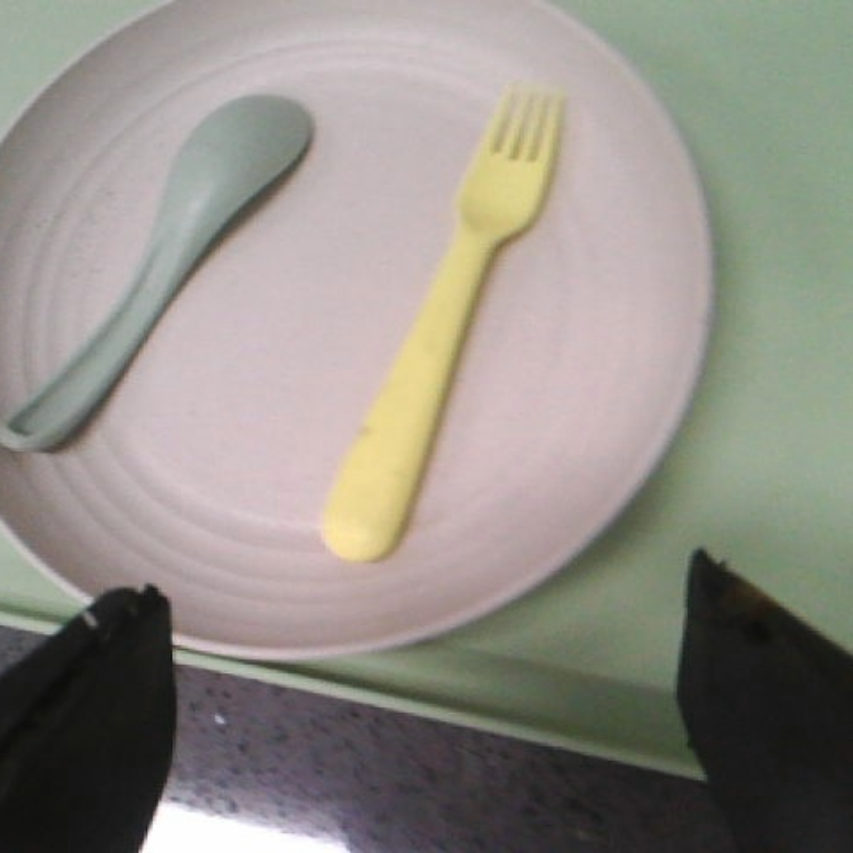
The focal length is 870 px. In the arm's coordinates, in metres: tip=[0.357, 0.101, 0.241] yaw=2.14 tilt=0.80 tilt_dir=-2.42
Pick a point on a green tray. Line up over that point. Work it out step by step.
Green tray: at (818, 470)
Where the gripper would land: (499, 721)
Offset right in the picture ≈ 0.091 m
Offset up in the picture ≈ 0.062 m
Picture right, in the arm's axes = (cos(yaw), sin(yaw)) = (cos(2.14), sin(2.14)) = (-0.539, 0.842)
Picture up, in the arm's axes = (-sin(yaw), cos(yaw)) = (-0.842, -0.539)
Move = offset right · picture right + offset up · picture up = 0.091 · (-0.539, 0.842) + 0.062 · (-0.842, -0.539) = (-0.101, 0.043) m
New position = tip + move = (0.357, 0.101) + (-0.101, 0.043) = (0.256, 0.144) m
Distance to move = √((-0.101)² + 0.043²) = 0.110 m
Lined up already (within 0.02 m)? 0.110 ≥ 0.02, so no
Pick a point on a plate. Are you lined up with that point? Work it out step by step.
Plate: at (189, 493)
Where the gripper would land: (499, 721)
Offset right in the picture ≈ -0.089 m
Offset up in the picture ≈ 0.067 m
Picture right, in the arm's axes = (cos(yaw), sin(yaw)) = (cos(2.14), sin(2.14)) = (-0.539, 0.842)
Picture up, in the arm's axes = (-sin(yaw), cos(yaw)) = (-0.842, -0.539)
Move = offset right · picture right + offset up · picture up = -0.089 · (-0.539, 0.842) + 0.067 · (-0.842, -0.539) = (-0.008, -0.111) m
New position = tip + move = (0.357, 0.101) + (-0.008, -0.111) = (0.349, -0.010) m
Distance to move = √((-0.008)² + (-0.111)²) = 0.111 m
Lined up (within 0.02 m)? 0.111 ≥ 0.02, so no
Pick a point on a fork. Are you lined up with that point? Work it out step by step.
Fork: at (502, 196)
Where the gripper would land: (499, 721)
Offset right in the picture ≈ 0.012 m
Offset up in the picture ≈ 0.160 m
Picture right, in the arm's axes = (cos(yaw), sin(yaw)) = (cos(2.14), sin(2.14)) = (-0.539, 0.842)
Picture up, in the arm's axes = (-sin(yaw), cos(yaw)) = (-0.842, -0.539)
Move = offset right · picture right + offset up · picture up = 0.012 · (-0.539, 0.842) + 0.160 · (-0.842, -0.539) = (-0.141, -0.076) m
New position = tip + move = (0.357, 0.101) + (-0.141, -0.076) = (0.216, 0.025) m
Distance to move = √((-0.141)² + (-0.076)²) = 0.160 m
Lined up (within 0.02 m)? 0.160 ≥ 0.02, so no
